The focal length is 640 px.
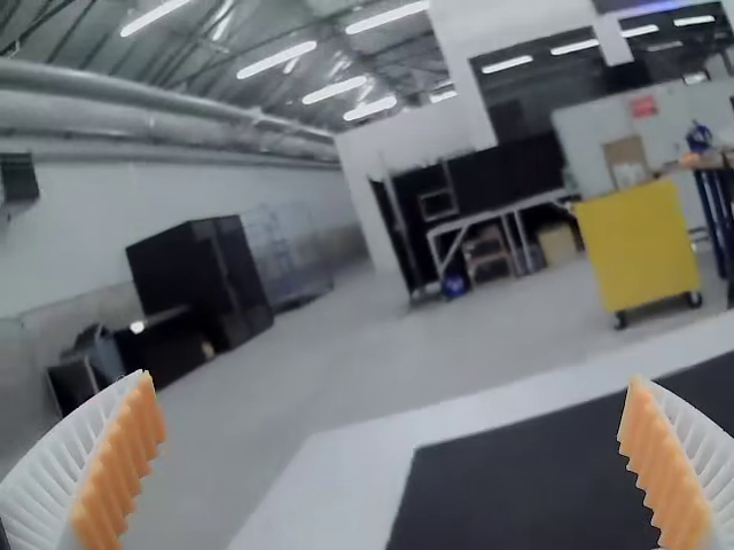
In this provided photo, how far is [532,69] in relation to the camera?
6582 millimetres

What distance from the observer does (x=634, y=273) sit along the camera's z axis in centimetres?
372.5

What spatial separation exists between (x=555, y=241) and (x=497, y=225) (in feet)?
2.219

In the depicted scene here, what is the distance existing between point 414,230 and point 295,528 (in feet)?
21.615

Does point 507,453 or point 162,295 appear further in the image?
point 162,295

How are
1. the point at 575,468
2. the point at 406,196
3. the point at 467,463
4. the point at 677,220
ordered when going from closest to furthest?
the point at 575,468 → the point at 467,463 → the point at 677,220 → the point at 406,196

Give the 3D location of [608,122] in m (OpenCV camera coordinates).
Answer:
(2.133, -1.649, 5.842)

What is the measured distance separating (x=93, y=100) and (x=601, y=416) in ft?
19.705

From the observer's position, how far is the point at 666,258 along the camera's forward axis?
3.630m

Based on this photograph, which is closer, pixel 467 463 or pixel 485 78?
pixel 467 463

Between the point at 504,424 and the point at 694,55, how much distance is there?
6.387 meters

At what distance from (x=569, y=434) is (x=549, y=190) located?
20.063 ft

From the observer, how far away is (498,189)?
6.833m

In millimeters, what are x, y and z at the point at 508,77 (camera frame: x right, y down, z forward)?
(1275, -2360, 6709)

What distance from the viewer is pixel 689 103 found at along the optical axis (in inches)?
215.12

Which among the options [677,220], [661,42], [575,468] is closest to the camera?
[575,468]

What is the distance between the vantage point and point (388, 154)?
27.045ft

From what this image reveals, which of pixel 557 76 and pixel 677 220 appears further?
pixel 557 76

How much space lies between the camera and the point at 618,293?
3.799m

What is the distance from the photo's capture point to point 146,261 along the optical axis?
666.8 cm

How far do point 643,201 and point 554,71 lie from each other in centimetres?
347.5

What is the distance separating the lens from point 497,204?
6.858 meters

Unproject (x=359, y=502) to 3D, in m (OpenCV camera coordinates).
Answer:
(-0.049, 0.294, 0.820)
